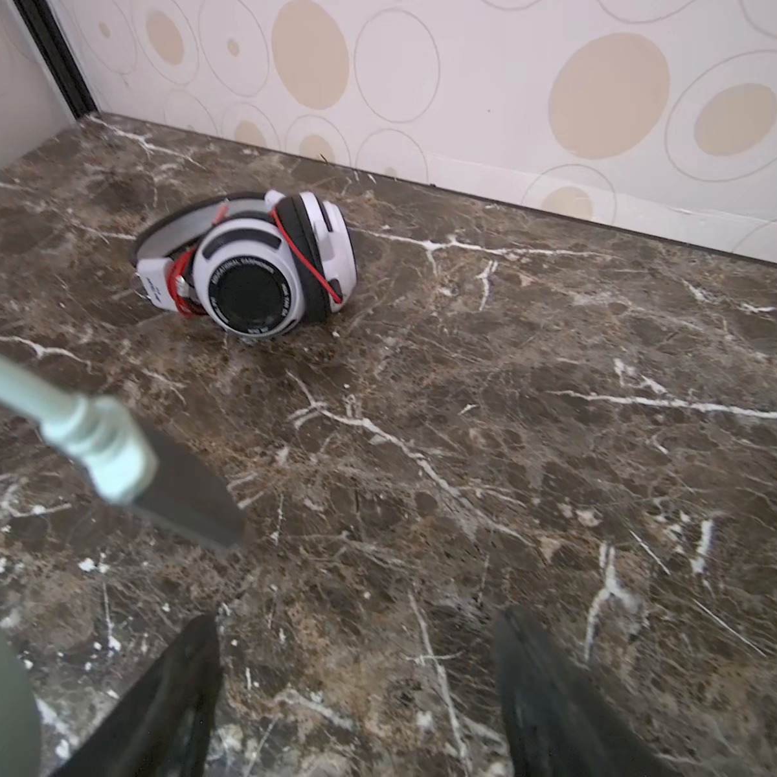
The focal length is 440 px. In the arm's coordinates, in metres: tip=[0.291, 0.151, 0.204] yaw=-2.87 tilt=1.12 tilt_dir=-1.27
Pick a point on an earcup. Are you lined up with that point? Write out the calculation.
Earcup: at (293, 217)
Going straight down, the gripper lands at: (376, 697)
Error right in the image ≈ -0.053 m
Error up in the image ≈ 0.289 m
Image right, in the arm's axes = (cos(yaw), sin(yaw)) = (cos(-2.87), sin(-2.87)) = (-0.963, -0.268)
Image up, in the arm's axes = (-sin(yaw), cos(yaw)) = (0.268, -0.963)
Move = error right × image right + error up × image up = -0.053 × (-0.963, -0.268) + 0.289 × (0.268, -0.963) = (0.128, -0.264) m
Goal = tip + move = (0.291, 0.151) + (0.128, -0.264) = (0.419, -0.113) m
Length of the move = √(0.128² + (-0.264)²) = 0.293 m
Lined up (within 0.02 m)? 0.293 ≥ 0.02, so no
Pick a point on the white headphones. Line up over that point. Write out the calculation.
White headphones: at (246, 260)
Going straight down, the gripper lands at: (376, 697)
Error right in the image ≈ -0.089 m
Error up in the image ≈ 0.257 m
Image right, in the arm's axes = (cos(yaw), sin(yaw)) = (cos(-2.87), sin(-2.87)) = (-0.963, -0.268)
Image up, in the arm's axes = (-sin(yaw), cos(yaw)) = (0.268, -0.963)
Move = error right × image right + error up × image up = -0.089 × (-0.963, -0.268) + 0.257 × (0.268, -0.963) = (0.155, -0.224) m
Goal = tip + move = (0.291, 0.151) + (0.155, -0.224) = (0.446, -0.073) m
Length of the move = √(0.155² + (-0.224)²) = 0.272 m
Lined up already (within 0.02 m)? 0.272 ≥ 0.02, so no
